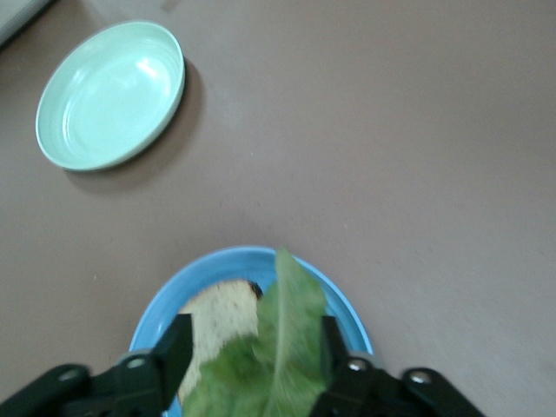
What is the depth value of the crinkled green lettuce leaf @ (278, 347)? 8.9 inches
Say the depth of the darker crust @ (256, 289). 10.5 inches
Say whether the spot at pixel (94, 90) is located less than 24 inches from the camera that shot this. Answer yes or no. yes
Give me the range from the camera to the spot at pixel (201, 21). 16.3 inches
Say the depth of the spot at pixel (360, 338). 9.0 inches
